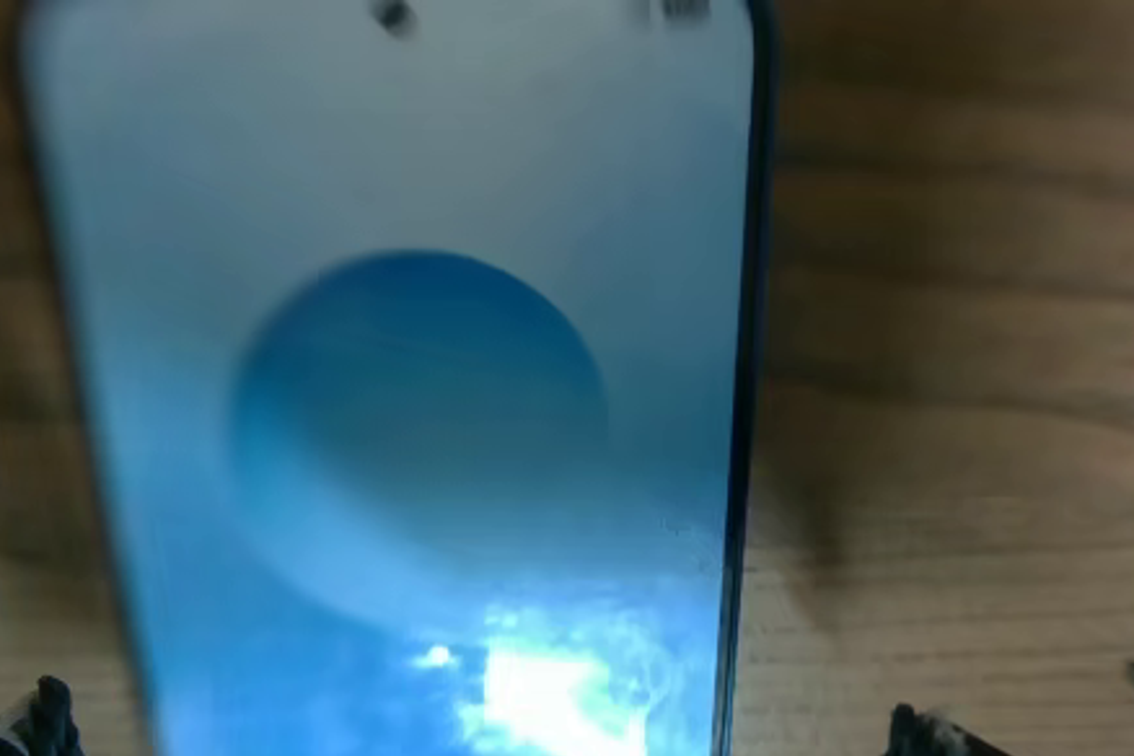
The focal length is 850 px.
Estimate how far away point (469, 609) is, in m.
0.108
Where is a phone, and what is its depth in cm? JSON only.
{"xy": [407, 203], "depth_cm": 9.2}
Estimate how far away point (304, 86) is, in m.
0.089
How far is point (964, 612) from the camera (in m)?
0.114
